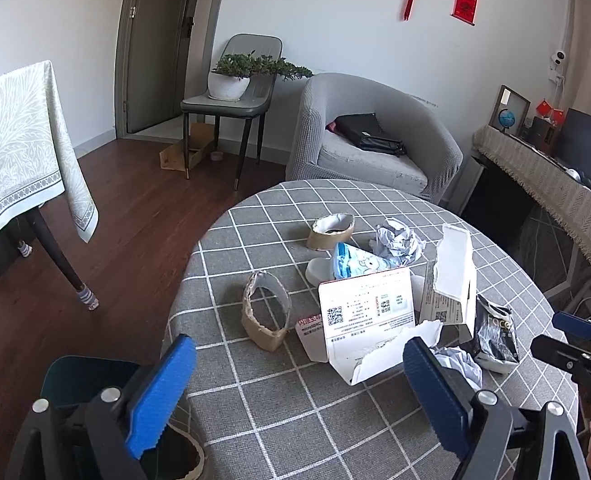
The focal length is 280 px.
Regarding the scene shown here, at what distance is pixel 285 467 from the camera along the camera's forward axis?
11.7 centimetres

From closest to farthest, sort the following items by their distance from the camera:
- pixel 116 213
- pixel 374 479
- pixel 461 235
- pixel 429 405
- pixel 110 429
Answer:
pixel 110 429 → pixel 429 405 → pixel 374 479 → pixel 461 235 → pixel 116 213

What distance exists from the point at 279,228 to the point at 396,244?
0.122m

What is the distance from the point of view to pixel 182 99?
246.0 centimetres

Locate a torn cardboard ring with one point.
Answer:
(265, 310)

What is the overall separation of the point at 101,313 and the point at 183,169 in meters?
1.027

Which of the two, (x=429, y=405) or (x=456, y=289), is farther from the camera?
(x=456, y=289)

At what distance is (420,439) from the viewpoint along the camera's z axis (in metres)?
0.137

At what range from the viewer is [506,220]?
1.341m

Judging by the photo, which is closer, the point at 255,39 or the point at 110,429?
the point at 110,429

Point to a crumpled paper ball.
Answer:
(398, 240)

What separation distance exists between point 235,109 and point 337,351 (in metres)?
1.278

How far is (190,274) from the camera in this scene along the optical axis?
221 mm

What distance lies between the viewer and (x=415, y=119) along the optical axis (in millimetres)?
1228

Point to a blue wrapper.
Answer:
(353, 265)

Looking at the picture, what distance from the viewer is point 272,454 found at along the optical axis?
0.402 feet

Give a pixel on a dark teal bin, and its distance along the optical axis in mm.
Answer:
(87,378), 358 mm

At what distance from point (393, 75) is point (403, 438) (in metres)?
1.688

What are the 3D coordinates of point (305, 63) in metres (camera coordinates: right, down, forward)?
(0.053, -1.037, 1.398)

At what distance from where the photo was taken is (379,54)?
128.2 centimetres

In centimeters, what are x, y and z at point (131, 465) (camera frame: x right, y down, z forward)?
(-3.8, 5.0, 3.9)
